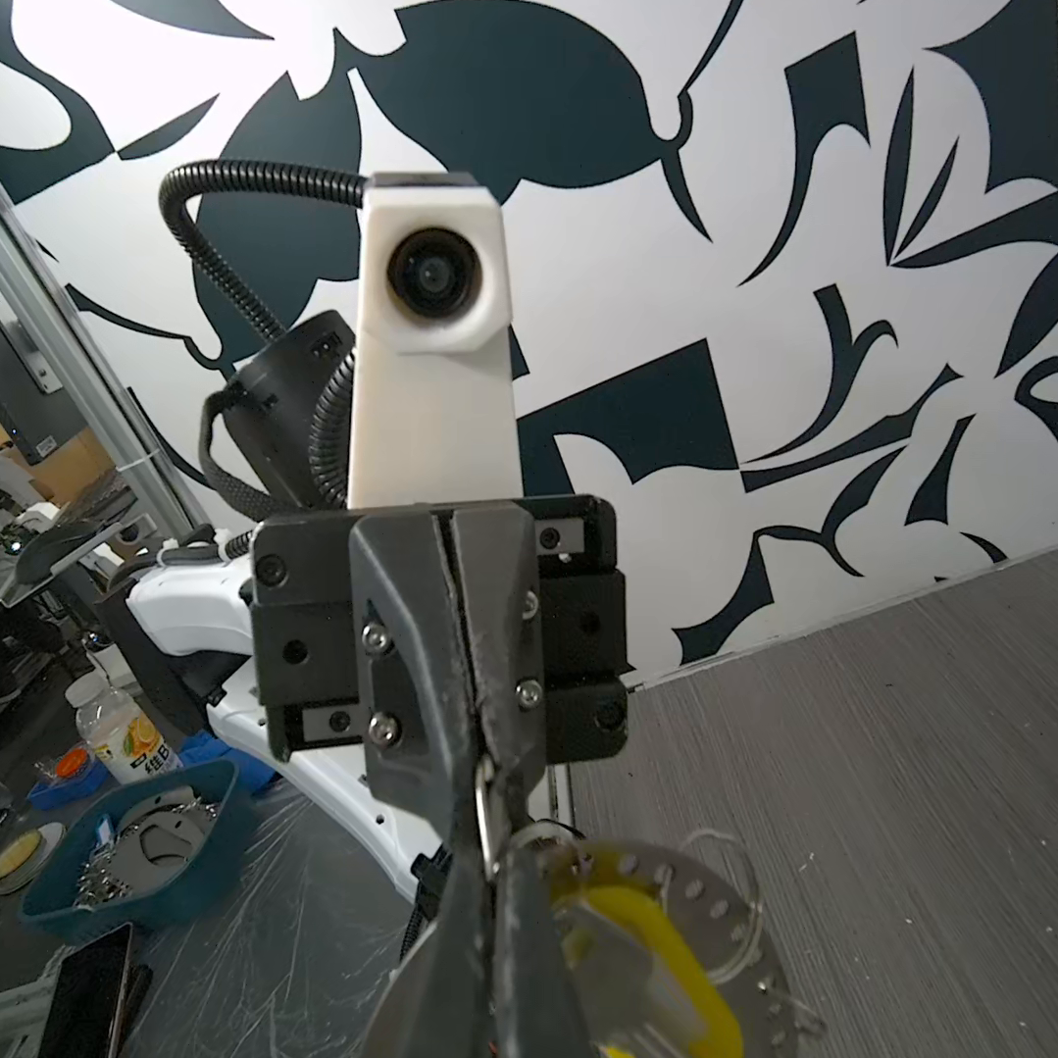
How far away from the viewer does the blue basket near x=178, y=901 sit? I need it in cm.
Looks like 66.4 cm.

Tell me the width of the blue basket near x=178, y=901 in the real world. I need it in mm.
Something like 255 mm.

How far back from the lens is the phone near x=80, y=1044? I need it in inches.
It's about 22.7 in away.

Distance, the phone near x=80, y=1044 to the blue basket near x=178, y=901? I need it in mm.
Close to 120 mm.

